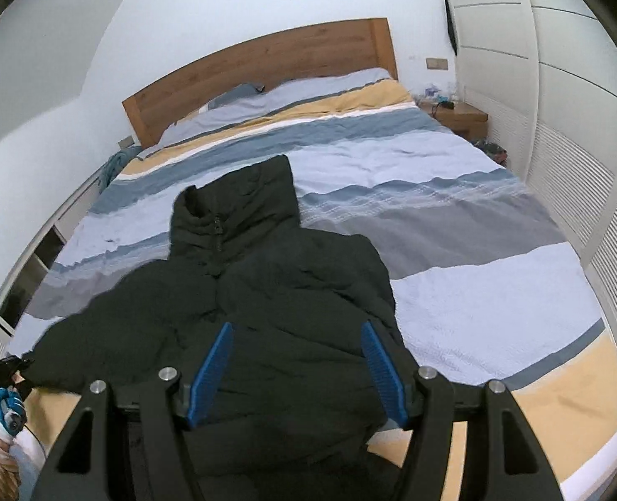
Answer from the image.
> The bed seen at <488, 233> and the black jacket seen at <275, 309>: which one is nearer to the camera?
black jacket
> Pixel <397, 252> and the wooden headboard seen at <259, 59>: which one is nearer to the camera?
pixel <397, 252>
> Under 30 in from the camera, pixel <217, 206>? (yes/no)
Yes
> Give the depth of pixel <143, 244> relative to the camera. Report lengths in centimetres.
58.0
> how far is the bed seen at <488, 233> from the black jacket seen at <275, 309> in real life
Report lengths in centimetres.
36.5
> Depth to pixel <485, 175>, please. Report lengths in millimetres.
472
